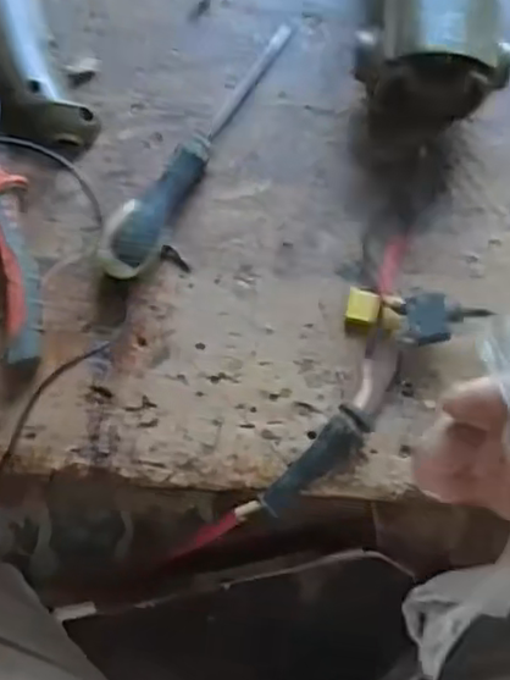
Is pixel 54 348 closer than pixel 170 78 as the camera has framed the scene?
Yes

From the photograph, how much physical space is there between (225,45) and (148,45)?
45mm

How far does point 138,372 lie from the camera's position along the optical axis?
41.0cm

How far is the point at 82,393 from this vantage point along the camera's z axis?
405mm

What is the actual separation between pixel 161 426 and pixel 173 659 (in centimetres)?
29.1

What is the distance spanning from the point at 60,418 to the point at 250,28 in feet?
0.827

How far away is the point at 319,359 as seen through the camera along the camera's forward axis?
41.4cm

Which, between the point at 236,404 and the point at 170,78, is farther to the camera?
the point at 170,78

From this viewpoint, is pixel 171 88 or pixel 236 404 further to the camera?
pixel 171 88

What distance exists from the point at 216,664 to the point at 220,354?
12.15 inches

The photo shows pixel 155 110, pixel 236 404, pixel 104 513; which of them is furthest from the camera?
pixel 104 513

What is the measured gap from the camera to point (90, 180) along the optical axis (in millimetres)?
431

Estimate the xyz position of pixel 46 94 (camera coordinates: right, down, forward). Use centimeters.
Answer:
(-11.4, -13.5, 42.8)

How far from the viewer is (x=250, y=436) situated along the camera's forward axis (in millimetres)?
402

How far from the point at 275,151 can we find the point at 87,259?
4.75 inches

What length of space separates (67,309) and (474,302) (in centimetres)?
21.4

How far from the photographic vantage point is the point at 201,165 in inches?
16.79

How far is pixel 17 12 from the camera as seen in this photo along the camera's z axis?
0.448m

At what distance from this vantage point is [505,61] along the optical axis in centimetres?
40.9

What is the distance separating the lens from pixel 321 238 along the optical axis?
16.89 inches

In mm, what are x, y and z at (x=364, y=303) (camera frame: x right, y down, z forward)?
(57, -19, 410)

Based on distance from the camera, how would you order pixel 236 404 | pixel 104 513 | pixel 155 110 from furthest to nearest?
pixel 104 513, pixel 155 110, pixel 236 404

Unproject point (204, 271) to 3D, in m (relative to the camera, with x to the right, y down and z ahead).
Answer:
(-0.027, -0.037, 0.423)
